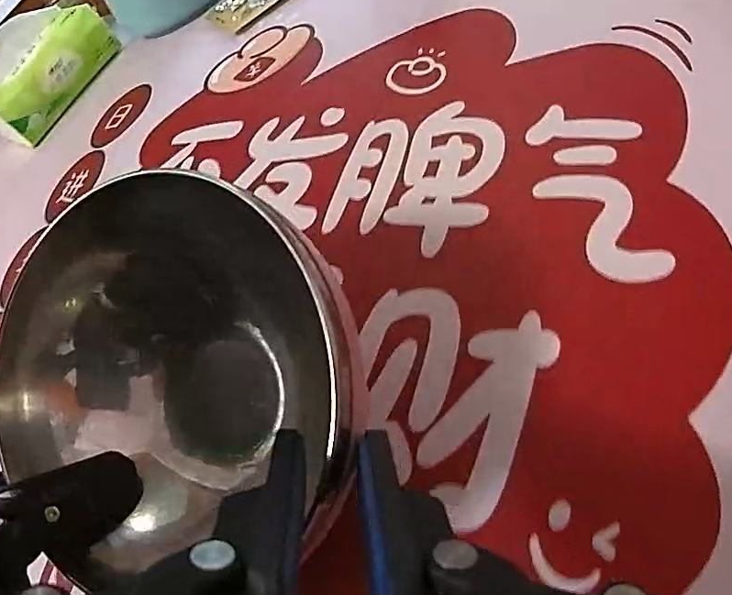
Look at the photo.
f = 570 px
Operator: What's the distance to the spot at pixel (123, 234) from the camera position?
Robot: 16 centimeters
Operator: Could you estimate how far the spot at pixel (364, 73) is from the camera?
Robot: 29 centimeters
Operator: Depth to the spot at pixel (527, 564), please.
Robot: 14 centimeters
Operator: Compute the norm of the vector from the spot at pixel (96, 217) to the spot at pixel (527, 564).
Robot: 17 centimeters
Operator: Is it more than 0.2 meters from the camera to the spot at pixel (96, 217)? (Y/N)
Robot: N
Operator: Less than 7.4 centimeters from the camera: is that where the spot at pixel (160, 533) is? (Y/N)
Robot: N
